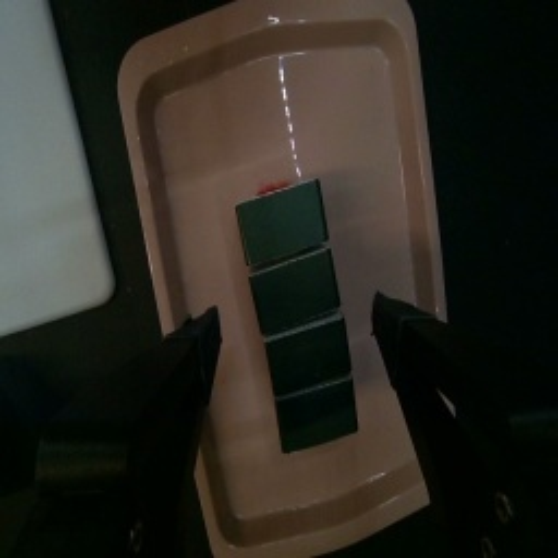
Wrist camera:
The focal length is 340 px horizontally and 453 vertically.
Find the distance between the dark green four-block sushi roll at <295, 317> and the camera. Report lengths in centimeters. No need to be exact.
I'd say 15 cm.
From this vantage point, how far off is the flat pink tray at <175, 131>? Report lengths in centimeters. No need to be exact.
It's roughly 17 cm from the lens.
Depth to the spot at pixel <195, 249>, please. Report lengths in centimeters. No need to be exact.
The camera is 18 cm from the spot at pixel <195, 249>.
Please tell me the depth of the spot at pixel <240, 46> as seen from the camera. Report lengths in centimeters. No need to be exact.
Around 17 cm.
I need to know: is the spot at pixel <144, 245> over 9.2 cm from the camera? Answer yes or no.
yes
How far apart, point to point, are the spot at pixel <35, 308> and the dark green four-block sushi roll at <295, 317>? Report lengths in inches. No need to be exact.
The distance is about 5 in.
